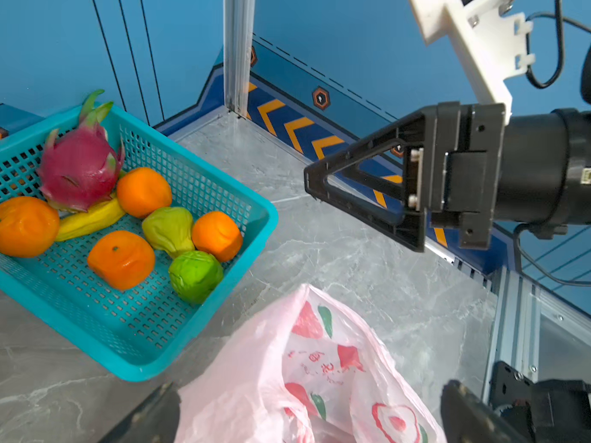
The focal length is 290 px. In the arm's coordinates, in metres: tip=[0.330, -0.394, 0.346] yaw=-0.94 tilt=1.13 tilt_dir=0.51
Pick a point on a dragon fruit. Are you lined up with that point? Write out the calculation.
Dragon fruit: at (78, 169)
Going straight down, the gripper lands at: (267, 434)
Offset right in the image ≈ -0.256 m
Offset up in the image ≈ 0.281 m
Image right, in the arm's axes = (cos(yaw), sin(yaw)) = (cos(-0.94), sin(-0.94)) = (0.590, -0.808)
Image up, in the arm's axes = (-sin(yaw), cos(yaw)) = (0.808, 0.590)
Move = offset right × image right + offset up × image up = -0.256 × (0.590, -0.808) + 0.281 × (0.808, 0.590) = (0.076, 0.373) m
New position = tip + move = (0.330, -0.394) + (0.076, 0.373) = (0.406, -0.021) m
Distance to move = √(0.076² + 0.373²) = 0.381 m
Lined up (within 0.02 m)? 0.381 ≥ 0.02, so no
